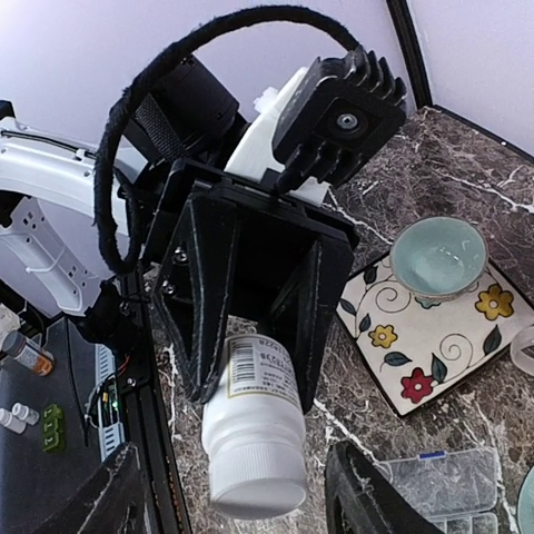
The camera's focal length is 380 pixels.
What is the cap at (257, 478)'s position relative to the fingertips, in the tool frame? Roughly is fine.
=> Head 6 millimetres to the right, 0 millimetres down and 6 millimetres back.
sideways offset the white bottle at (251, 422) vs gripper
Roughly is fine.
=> Close to 5 millimetres to the right.
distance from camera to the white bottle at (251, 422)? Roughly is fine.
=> I'd estimate 102 millimetres.
